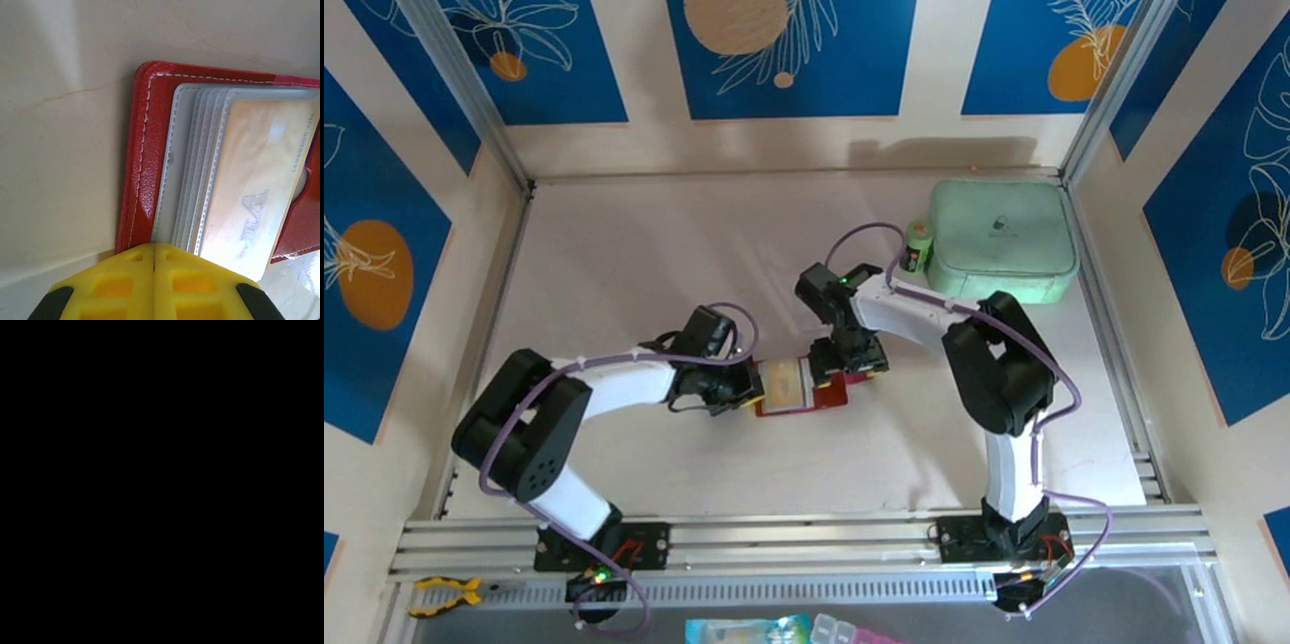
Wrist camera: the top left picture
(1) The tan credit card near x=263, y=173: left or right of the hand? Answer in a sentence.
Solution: Horizontally, the tan credit card near x=263, y=173 is offset from the gripper to the right.
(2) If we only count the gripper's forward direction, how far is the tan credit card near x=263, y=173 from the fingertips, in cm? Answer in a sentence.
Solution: To be level with the tan credit card near x=263, y=173, the gripper must still advance 1.5 centimeters.
